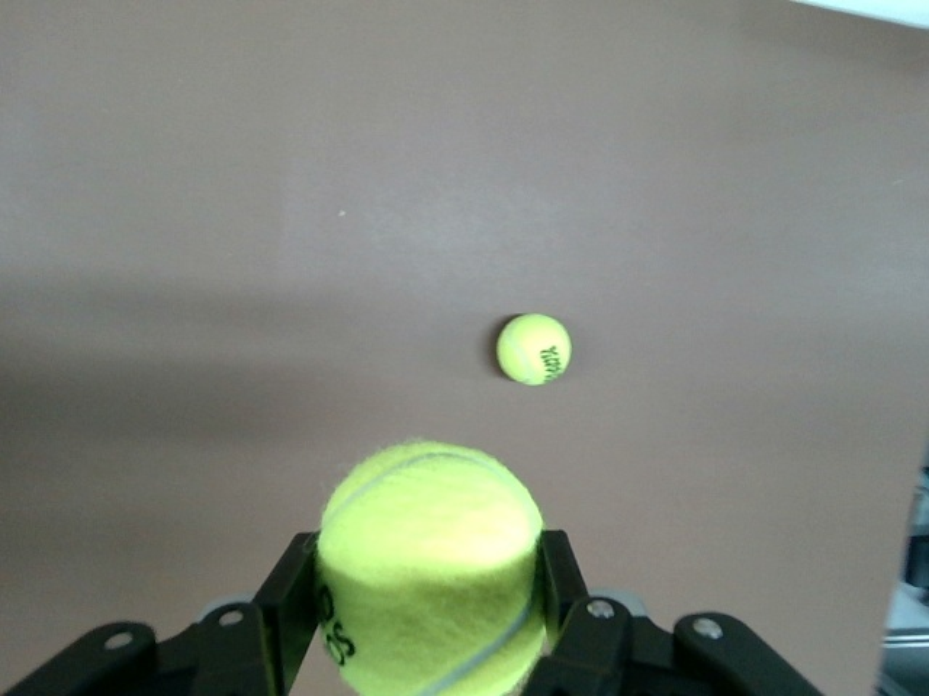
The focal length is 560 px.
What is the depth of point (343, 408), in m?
0.545
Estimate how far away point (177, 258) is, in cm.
49.8
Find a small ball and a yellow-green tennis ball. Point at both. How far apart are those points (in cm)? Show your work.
Small ball: at (534, 348), depth ~ 50.7 cm
Yellow-green tennis ball: at (430, 558), depth ~ 12.7 cm
Gap across the image ~ 8.4 cm
Depth gap = 50.7 - 12.7 = 38.0 cm
Total distance = sqrt(gap across the image**2 + depth gap**2) = sqrt(8.4**2 + 38.0**2) = 38.9 cm
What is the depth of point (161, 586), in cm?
53.7
